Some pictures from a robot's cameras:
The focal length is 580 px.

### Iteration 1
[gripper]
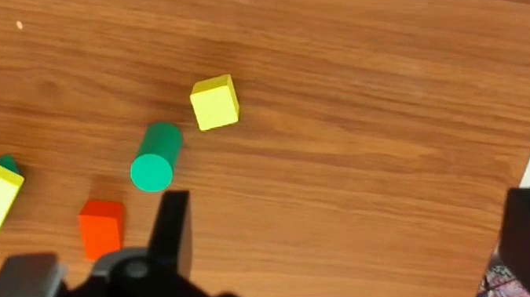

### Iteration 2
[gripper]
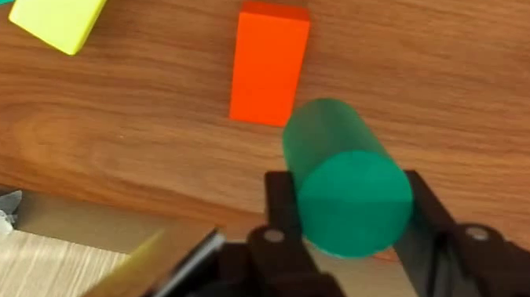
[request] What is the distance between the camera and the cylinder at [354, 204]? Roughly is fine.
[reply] 15 centimetres
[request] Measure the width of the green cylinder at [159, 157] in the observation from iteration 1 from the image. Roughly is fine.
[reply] 3 centimetres
